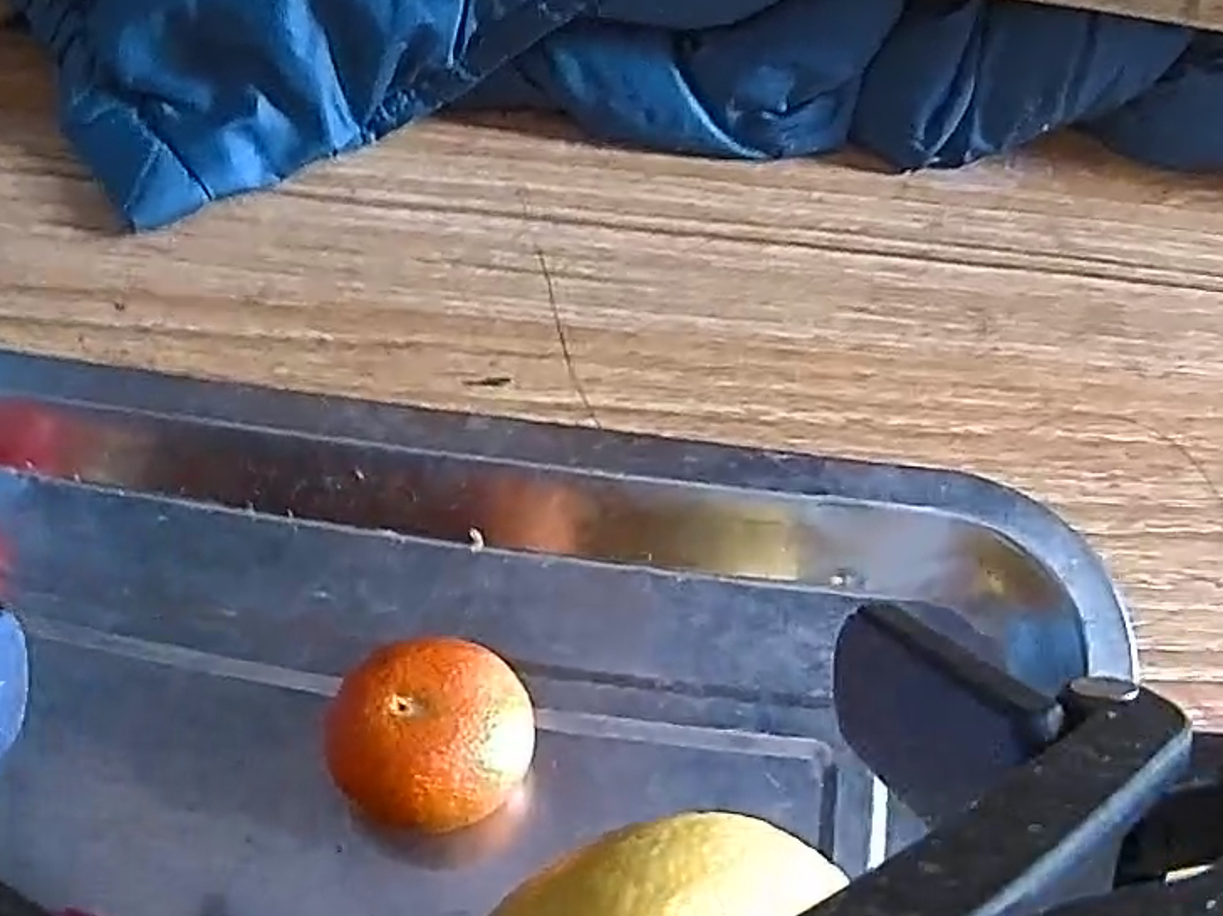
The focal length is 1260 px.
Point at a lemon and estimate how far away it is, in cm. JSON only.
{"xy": [708, 879], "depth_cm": 14.3}
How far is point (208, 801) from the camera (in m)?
0.207
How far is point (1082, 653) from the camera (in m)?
0.198
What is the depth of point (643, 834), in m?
0.155
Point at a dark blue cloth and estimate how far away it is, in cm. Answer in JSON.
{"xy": [213, 62], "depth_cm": 29.4}
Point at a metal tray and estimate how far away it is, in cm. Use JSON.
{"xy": [205, 547], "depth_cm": 23.8}
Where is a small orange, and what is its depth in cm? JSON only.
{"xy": [428, 737], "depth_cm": 18.9}
